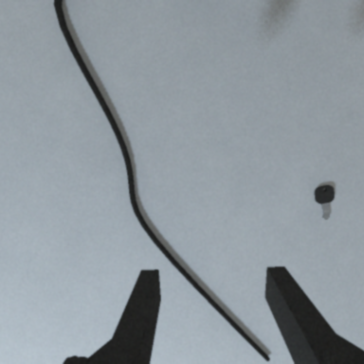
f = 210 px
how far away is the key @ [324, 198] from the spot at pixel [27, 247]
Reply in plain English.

Roughly 13in.

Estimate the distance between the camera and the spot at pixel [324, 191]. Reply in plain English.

About 9in.

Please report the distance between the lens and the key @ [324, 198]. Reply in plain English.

9in.

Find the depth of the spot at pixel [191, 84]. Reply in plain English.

It's roughly 8in from the lens.

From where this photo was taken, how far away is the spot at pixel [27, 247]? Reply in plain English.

The depth is 10in.

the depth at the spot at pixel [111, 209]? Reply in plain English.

It's about 9in away.

